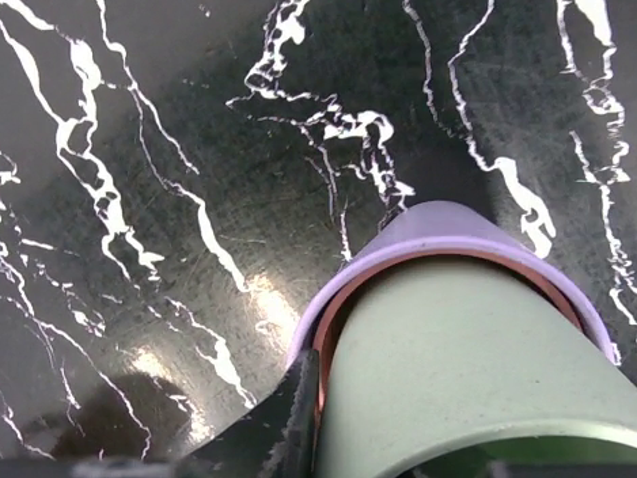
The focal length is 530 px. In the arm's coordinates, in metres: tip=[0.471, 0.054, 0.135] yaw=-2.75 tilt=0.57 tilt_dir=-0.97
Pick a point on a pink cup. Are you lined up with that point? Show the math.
Pink cup: at (496, 249)
Spot straight below the gripper: (379, 265)
Error right in the picture: about 0.039 m
Error up in the picture: about 0.035 m
Picture right, in the arm's axes = (cos(yaw), sin(yaw)) = (cos(-2.75), sin(-2.75)) = (-0.924, -0.382)
Picture up, in the arm's axes = (-sin(yaw), cos(yaw)) = (0.382, -0.924)
Move = error right * picture right + error up * picture up = 0.039 * (-0.924, -0.382) + 0.035 * (0.382, -0.924) = (-0.023, -0.047) m
Target = tip + move = (0.471, 0.054) + (-0.023, -0.047) = (0.448, 0.007) m
Distance to move = sqrt((-0.023)^2 + (-0.047)^2) = 0.052 m
Lined up (within 0.02 m)? 0.052 >= 0.02, so no
